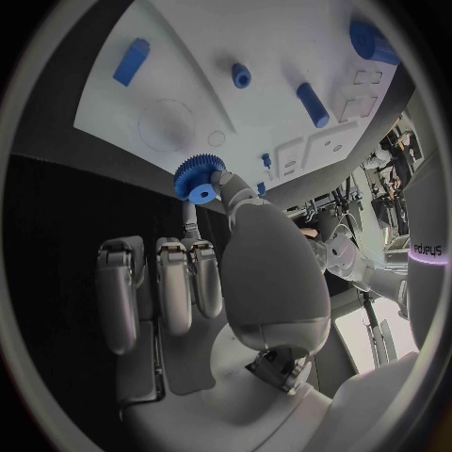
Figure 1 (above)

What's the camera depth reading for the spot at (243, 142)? Approx. 7 inches.
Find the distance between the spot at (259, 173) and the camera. Approx. 10 inches.
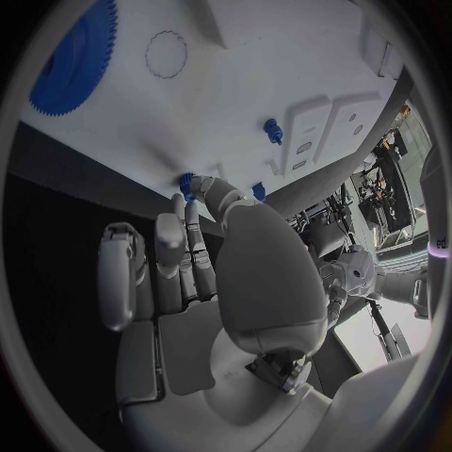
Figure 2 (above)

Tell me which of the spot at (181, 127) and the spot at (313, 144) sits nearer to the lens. The spot at (181, 127).
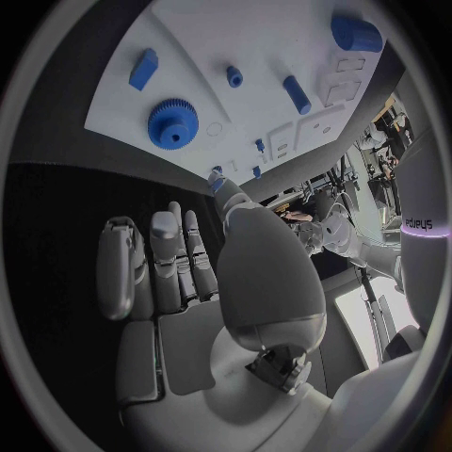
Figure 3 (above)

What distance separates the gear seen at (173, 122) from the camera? Approx. 4 inches.
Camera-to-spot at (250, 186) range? Approx. 18 inches.
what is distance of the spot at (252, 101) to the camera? Approx. 5 inches.
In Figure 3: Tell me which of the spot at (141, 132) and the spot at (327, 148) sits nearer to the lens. The spot at (141, 132).
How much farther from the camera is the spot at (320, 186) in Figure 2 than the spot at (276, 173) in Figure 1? 3 inches.
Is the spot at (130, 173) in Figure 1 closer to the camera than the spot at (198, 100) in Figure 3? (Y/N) N.
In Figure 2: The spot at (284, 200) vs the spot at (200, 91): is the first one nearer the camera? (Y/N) N.
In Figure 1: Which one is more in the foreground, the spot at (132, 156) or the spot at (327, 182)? The spot at (132, 156).
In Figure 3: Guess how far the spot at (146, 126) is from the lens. Approx. 4 inches.
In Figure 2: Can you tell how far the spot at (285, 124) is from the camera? Approx. 4 inches.
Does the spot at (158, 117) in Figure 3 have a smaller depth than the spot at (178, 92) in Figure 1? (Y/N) N.
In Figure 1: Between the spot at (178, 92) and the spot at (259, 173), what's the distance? Approx. 8 inches.
